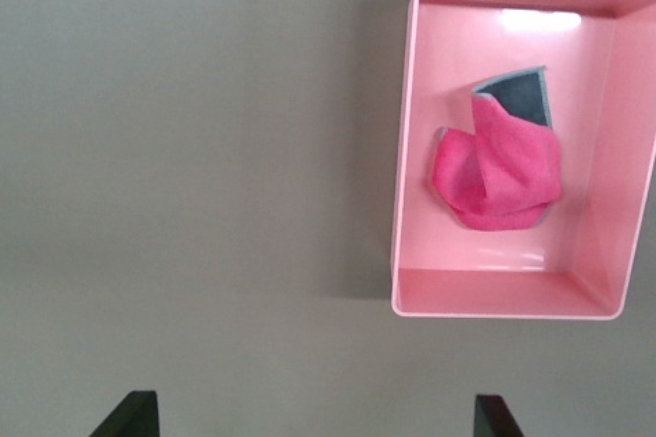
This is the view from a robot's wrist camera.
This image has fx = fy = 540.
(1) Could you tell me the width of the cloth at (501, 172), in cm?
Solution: About 13.9 centimeters.
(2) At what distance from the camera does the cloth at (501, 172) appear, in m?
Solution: Looks like 0.548 meters.
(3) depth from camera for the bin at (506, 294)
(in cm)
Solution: Depth: 58.6 centimeters.
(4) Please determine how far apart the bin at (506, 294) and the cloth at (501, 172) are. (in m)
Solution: Around 0.137 meters.
